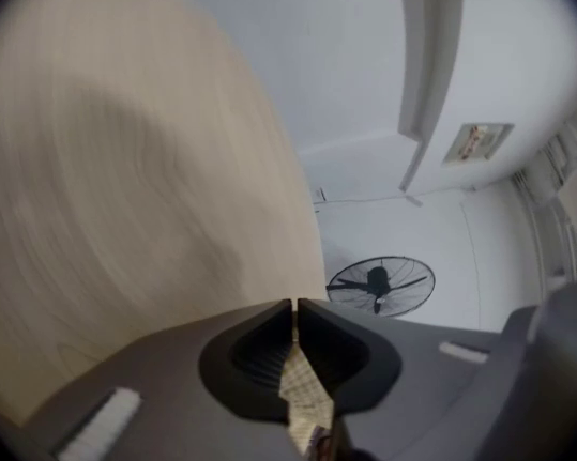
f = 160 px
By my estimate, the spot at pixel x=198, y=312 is 98 millimeters from the camera.
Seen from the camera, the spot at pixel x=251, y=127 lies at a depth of 209 millimeters.
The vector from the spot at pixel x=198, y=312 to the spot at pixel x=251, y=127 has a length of 237 millimeters.
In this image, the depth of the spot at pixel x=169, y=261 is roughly 87 millimeters.
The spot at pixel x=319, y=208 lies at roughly 1555 millimeters from the camera.
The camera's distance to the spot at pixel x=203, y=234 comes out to 115 millimeters.
